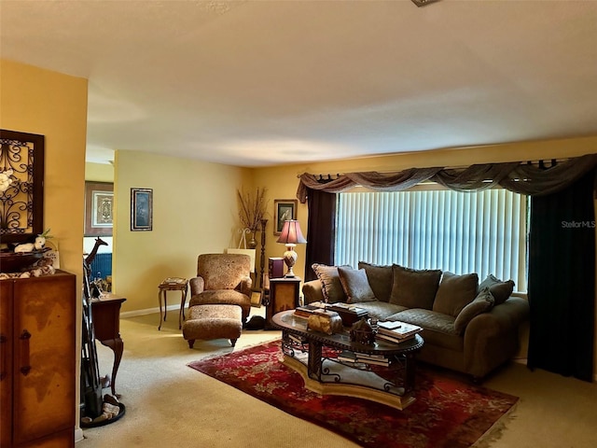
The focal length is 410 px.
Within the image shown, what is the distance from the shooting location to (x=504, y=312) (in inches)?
151

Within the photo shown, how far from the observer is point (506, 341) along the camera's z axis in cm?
401

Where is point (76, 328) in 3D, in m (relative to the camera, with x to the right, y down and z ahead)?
(-1.44, 0.68, 2.66)

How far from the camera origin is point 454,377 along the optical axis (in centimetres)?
386

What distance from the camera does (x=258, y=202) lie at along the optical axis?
7.05 metres

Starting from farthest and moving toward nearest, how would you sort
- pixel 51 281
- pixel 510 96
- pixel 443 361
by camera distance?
1. pixel 443 361
2. pixel 510 96
3. pixel 51 281

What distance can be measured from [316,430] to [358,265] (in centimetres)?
288

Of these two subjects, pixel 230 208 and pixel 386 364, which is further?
pixel 230 208

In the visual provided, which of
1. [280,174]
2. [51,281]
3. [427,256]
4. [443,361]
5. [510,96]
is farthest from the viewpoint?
[280,174]

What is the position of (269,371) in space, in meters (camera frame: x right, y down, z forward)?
(-0.28, 1.39, 3.85)

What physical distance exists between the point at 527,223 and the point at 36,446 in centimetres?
457

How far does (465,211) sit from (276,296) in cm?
256

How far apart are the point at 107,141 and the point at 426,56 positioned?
4.08m

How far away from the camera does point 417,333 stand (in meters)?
3.57

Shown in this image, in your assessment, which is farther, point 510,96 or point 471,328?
point 471,328

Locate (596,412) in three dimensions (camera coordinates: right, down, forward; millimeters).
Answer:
(2377, 1499, 3258)

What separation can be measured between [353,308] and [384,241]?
2170mm

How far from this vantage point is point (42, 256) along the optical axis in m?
2.36

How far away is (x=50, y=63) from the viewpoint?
2377mm

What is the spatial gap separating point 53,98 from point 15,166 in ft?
1.58

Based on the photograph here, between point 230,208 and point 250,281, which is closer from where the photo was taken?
point 250,281

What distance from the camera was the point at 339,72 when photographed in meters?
2.37

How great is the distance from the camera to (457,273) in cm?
492
